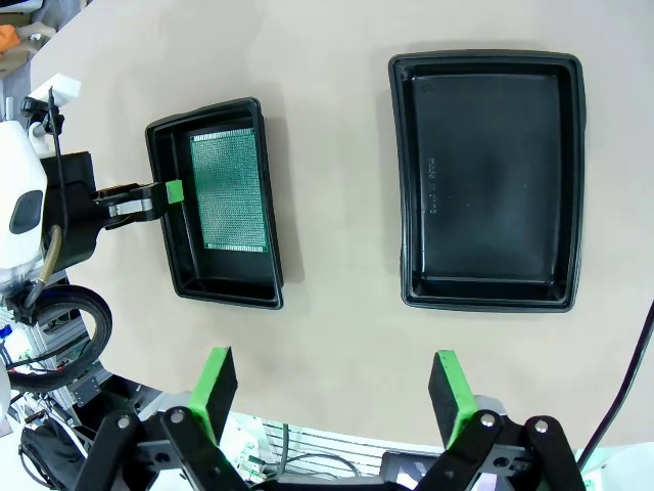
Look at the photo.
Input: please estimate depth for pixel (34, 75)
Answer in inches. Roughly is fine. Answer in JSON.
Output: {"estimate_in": 16}
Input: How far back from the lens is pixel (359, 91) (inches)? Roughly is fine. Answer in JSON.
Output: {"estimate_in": 11}
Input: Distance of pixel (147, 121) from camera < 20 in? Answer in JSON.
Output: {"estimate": true}
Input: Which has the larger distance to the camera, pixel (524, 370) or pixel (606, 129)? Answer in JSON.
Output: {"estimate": "pixel (524, 370)"}
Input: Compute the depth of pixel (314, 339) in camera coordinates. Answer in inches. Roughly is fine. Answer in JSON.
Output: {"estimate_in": 15}
